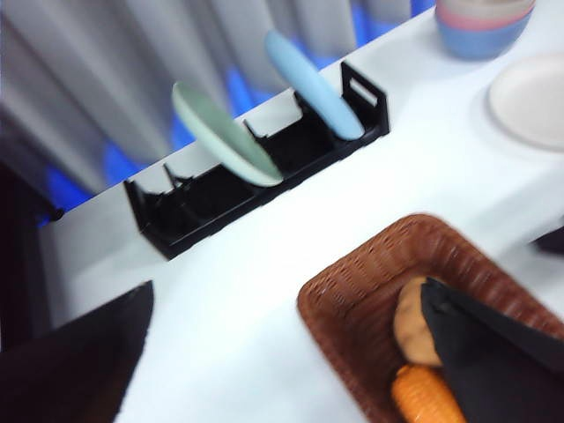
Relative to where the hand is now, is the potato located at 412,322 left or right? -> Confirmed: right.
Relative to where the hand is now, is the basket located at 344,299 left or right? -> Confirmed: right.
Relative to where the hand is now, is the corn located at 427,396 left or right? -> Confirmed: right.
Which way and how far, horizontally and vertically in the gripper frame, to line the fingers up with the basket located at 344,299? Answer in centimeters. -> You'd move 6.6 centimeters right and 19.2 centimeters down.
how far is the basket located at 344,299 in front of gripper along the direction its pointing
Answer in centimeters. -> Around 29.5 centimeters to go.
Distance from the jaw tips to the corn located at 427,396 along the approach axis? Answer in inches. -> About 6.5 inches along the axis.
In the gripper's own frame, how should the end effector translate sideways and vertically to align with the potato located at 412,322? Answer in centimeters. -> Go 12.2 centimeters right and 16.9 centimeters down.
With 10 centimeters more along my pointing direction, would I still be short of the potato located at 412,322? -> yes
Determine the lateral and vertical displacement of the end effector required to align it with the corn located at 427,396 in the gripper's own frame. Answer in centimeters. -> It's 12.5 centimeters right and 21.0 centimeters down in the gripper's frame.
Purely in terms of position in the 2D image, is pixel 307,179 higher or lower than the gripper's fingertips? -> Pixel 307,179 is higher in the 2D image.
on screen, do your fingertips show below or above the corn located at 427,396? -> In the camera image, the fingertips are above the corn located at 427,396.
